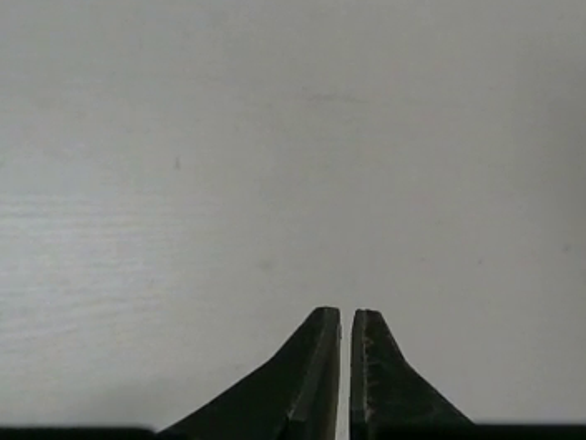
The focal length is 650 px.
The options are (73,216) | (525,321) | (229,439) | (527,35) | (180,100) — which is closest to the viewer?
(229,439)

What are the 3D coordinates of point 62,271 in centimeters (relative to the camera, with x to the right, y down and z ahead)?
(-8.0, 1.8, 23.9)

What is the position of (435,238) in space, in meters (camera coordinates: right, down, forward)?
(0.070, 0.009, 0.313)

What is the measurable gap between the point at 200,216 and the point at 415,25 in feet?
0.560

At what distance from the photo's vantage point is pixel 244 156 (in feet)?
0.931

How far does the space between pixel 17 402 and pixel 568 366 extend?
0.254 meters

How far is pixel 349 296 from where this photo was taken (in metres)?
0.282

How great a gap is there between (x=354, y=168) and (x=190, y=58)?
0.285 ft

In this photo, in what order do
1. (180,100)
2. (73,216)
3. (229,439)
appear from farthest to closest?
(180,100) > (73,216) > (229,439)

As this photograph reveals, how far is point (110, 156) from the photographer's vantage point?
260 millimetres

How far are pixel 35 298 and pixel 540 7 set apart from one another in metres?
0.344

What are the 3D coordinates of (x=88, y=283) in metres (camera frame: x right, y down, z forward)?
(-0.072, 0.023, 0.241)

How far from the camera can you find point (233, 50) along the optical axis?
29.9cm

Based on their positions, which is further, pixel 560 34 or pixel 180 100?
pixel 560 34

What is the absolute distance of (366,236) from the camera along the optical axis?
11.67 inches

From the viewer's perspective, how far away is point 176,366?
24.3 cm

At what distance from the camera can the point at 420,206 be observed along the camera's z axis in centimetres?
31.5

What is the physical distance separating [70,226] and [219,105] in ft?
0.270

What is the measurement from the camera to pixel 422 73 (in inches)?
13.56

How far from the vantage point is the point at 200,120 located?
0.921ft

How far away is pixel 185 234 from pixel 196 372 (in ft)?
0.176

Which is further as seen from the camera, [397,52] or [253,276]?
[397,52]

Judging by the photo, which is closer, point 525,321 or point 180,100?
point 180,100
